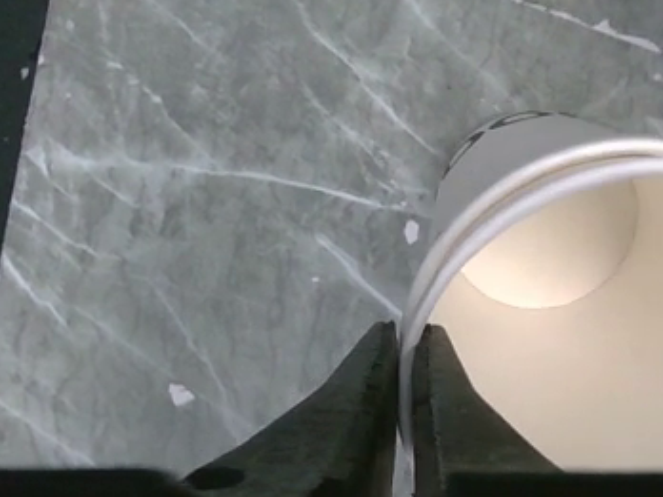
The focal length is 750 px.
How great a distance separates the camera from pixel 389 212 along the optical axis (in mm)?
259

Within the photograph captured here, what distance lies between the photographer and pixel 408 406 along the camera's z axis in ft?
0.398

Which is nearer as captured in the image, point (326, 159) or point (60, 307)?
point (326, 159)

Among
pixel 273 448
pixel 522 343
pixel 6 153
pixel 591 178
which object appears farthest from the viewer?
pixel 6 153

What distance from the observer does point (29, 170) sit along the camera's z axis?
26.9 centimetres

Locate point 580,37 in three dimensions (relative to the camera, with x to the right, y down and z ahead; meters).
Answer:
(0.080, -0.069, 0.235)

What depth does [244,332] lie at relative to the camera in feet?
0.913

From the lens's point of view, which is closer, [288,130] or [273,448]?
[273,448]

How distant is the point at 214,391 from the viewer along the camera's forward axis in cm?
28.7

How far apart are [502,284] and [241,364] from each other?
10.5cm

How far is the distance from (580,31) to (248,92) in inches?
4.33

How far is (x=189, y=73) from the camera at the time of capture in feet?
0.831

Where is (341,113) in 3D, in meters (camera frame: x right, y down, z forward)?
(0.004, -0.045, 0.251)

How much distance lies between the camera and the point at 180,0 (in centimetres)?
24.7

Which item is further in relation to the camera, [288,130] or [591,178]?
[288,130]

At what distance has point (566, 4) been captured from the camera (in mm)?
232

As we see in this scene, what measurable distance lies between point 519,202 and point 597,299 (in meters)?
0.105

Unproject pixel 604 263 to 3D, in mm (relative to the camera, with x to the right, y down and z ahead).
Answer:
(83, 5, 220)

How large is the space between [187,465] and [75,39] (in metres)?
0.160

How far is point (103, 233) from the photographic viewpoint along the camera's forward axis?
273mm

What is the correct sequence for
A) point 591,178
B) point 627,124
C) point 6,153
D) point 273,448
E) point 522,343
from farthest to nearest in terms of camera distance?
1. point 6,153
2. point 627,124
3. point 522,343
4. point 591,178
5. point 273,448

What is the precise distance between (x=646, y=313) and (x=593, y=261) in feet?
0.104

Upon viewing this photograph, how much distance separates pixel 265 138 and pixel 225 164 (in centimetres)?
1.7
